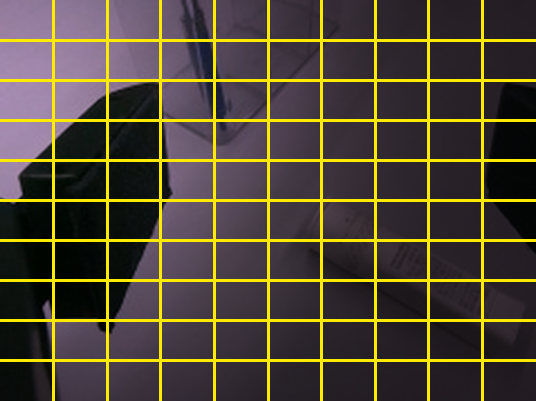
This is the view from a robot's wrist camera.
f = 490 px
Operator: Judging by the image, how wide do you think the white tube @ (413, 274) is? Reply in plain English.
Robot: Roughly 23 mm.
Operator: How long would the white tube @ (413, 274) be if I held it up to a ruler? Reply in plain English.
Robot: Best guess, 89 mm.
